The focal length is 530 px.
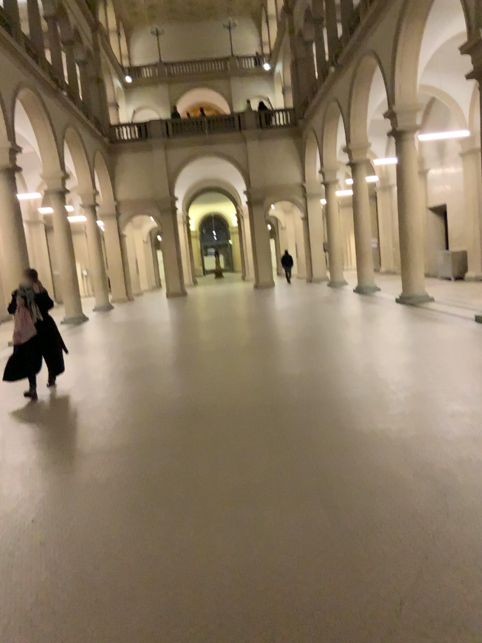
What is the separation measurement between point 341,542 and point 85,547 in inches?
57.6

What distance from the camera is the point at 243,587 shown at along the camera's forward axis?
2574 millimetres

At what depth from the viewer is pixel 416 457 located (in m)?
3.93

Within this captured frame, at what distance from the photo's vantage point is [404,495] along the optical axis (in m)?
3.37

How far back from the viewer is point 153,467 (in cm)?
422

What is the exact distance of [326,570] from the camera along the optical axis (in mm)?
2658

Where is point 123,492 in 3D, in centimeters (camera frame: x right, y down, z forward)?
(-83, 127, 380)

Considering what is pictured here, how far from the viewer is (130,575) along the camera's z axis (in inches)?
109

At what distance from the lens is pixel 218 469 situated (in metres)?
4.04

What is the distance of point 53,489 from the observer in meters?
3.97

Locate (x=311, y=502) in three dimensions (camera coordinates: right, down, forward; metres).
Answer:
(0.45, 1.19, 3.38)

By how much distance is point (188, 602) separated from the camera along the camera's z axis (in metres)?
2.50

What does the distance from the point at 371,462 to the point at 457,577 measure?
1.41 m

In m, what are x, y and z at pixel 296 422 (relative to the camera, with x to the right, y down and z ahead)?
(0.53, 1.00, 4.97)
